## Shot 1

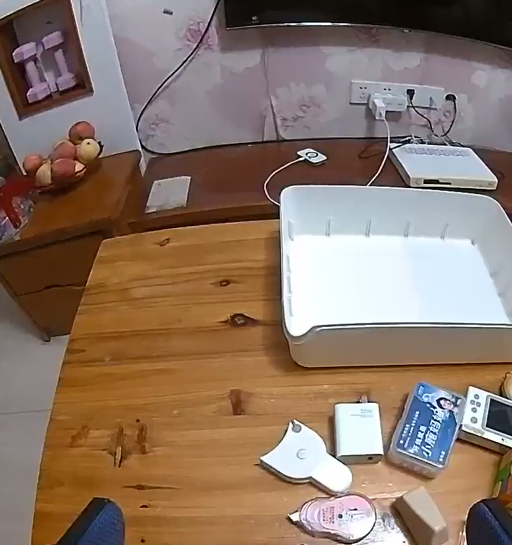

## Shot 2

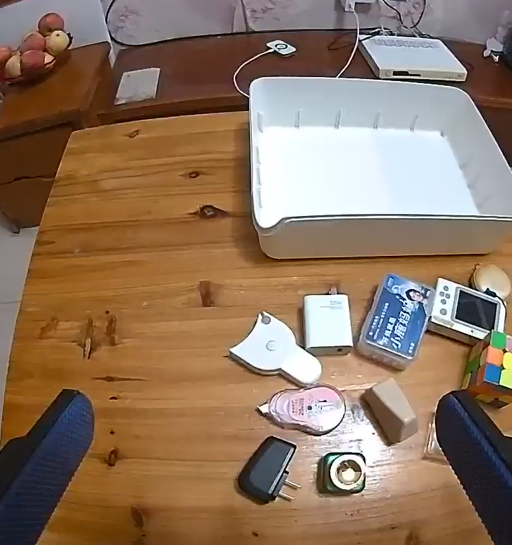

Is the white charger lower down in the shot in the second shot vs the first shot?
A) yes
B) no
B
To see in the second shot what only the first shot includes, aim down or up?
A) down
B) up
B
